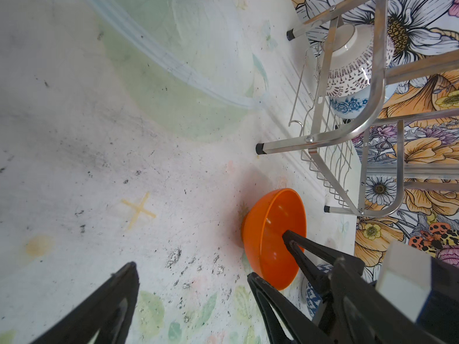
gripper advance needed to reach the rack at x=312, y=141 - 15.8 centimetres
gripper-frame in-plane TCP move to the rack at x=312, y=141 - 9.4 centimetres to the right, 0.4 centimetres up
